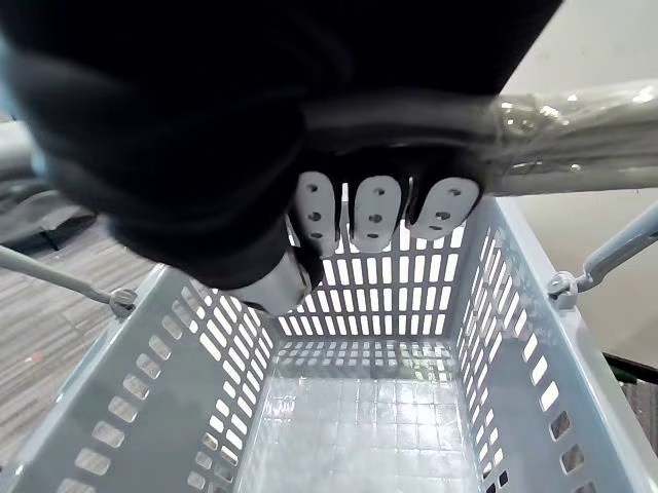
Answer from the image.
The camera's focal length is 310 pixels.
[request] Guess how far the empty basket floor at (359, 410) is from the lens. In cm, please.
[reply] 33.2 centimetres
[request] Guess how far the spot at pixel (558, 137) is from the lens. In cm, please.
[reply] 7.1 centimetres
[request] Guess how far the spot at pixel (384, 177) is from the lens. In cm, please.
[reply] 6.6 centimetres
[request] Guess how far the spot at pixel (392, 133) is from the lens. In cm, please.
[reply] 6.6 centimetres
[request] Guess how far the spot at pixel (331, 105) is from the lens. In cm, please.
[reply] 6.7 centimetres
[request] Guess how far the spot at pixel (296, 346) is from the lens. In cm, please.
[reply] 35.0 centimetres
